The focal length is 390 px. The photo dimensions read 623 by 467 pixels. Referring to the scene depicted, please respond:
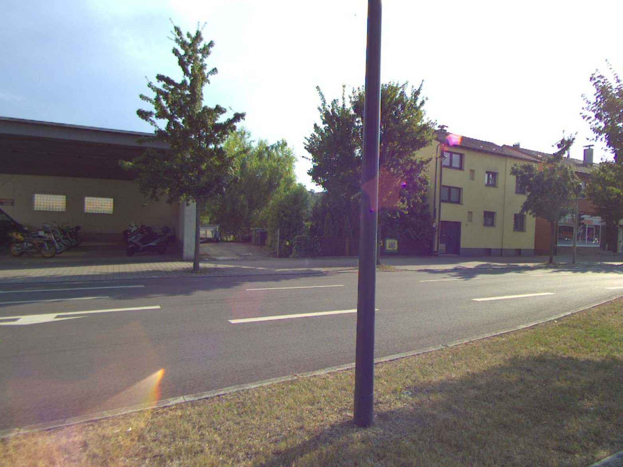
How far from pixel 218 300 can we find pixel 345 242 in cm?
1449

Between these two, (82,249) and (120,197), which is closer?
(82,249)

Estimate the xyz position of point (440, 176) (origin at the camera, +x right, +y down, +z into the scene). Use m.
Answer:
(8.43, -3.57, 25.12)

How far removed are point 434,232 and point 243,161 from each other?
1434 centimetres

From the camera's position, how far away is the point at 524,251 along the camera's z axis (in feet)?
97.1

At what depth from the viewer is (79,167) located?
86.2 ft

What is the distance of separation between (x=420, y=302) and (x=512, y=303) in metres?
1.98

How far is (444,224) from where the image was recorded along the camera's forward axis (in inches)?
1021

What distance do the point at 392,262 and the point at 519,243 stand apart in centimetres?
1588

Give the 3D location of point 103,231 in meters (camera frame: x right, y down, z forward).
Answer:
(-17.09, -0.13, 33.55)

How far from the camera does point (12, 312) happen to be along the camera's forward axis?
22.8 ft

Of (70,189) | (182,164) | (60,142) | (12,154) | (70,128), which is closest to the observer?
(182,164)

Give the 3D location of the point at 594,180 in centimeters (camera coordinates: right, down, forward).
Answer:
(2123, -379, 2834)

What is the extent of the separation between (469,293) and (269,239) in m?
15.8

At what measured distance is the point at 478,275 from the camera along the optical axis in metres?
14.0

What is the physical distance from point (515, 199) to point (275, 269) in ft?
72.4

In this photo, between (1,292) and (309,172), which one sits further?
(309,172)

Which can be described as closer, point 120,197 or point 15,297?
point 15,297

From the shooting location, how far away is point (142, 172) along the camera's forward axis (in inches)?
568

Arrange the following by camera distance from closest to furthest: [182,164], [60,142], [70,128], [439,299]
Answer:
[439,299] < [182,164] < [70,128] < [60,142]

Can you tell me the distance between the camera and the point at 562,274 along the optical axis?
48.7 feet

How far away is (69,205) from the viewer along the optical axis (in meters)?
32.6

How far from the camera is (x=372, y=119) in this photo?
2.64 m
